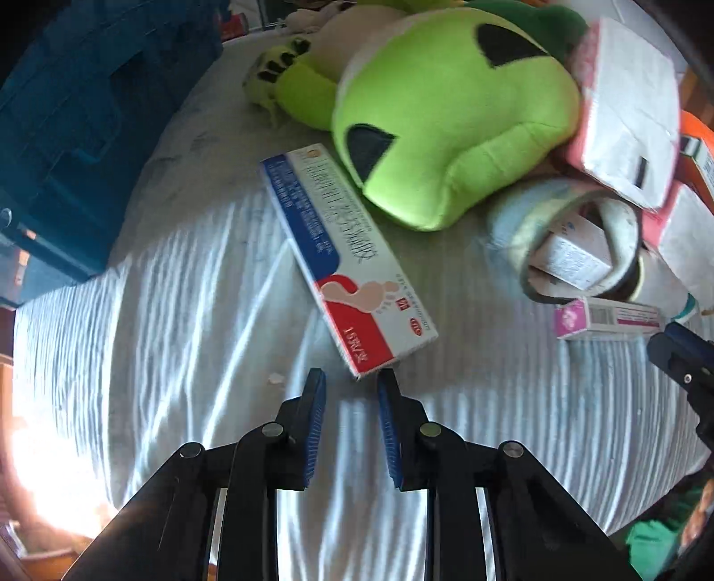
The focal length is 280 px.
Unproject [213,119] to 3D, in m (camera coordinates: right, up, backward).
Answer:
(-0.140, 0.188, -0.207)

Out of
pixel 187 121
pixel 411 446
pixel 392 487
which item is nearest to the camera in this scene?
pixel 411 446

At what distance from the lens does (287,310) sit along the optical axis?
13.6cm

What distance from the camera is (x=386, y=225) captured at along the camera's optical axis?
0.493ft

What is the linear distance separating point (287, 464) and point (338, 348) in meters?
0.069

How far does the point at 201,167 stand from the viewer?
7.05 inches

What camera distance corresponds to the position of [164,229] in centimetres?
16.0

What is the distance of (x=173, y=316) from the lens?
0.137 m

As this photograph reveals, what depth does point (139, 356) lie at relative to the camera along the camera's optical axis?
0.426 feet

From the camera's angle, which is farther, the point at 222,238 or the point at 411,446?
the point at 222,238

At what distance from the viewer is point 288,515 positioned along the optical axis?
0.103 meters

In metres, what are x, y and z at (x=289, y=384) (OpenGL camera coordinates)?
(-0.030, -0.037, -0.124)

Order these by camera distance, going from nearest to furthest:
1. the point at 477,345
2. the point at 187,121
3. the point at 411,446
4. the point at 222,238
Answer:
1. the point at 411,446
2. the point at 477,345
3. the point at 222,238
4. the point at 187,121

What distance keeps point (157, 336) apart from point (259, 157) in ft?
0.465

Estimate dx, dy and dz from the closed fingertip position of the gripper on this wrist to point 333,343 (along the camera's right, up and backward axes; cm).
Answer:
(-0.9, 1.7, 0.0)

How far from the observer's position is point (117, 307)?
0.466ft

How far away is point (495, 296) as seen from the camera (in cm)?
13.6

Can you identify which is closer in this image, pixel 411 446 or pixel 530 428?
pixel 411 446

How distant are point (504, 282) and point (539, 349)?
4.3 centimetres

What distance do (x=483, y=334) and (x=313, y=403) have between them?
0.091 m

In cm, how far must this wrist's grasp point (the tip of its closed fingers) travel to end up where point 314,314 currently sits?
3.5

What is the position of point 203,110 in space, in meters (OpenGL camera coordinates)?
(-0.168, 0.220, -0.219)

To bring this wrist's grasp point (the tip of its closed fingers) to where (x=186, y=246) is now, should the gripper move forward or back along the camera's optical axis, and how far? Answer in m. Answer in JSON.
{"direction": "forward", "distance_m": 0.022}

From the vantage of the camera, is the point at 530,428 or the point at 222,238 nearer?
the point at 530,428

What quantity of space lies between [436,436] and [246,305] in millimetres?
111

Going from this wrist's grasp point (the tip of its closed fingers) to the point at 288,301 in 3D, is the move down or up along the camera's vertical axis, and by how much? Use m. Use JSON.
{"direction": "up", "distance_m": 0.036}

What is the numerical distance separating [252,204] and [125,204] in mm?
142
